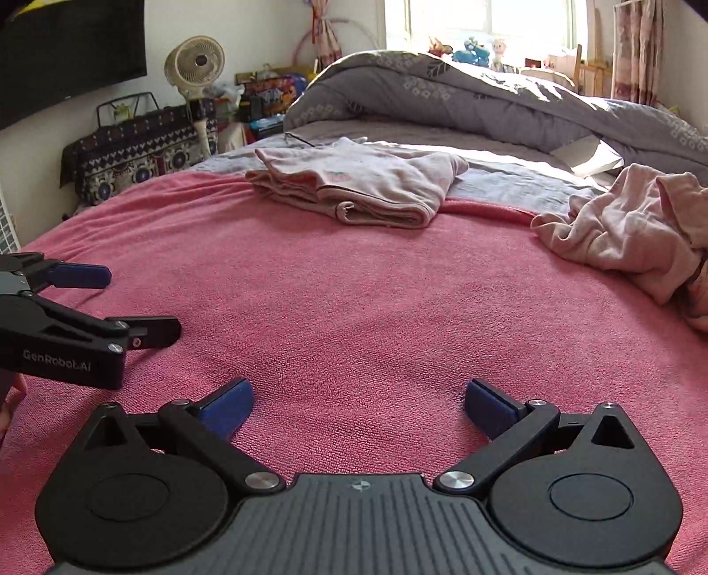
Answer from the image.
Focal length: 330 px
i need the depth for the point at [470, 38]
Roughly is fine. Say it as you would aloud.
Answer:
Two thousand twenty-nine millimetres
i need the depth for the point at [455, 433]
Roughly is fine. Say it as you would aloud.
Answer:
One hundred sixteen millimetres
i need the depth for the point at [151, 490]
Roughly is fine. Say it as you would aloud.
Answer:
Forty-three millimetres
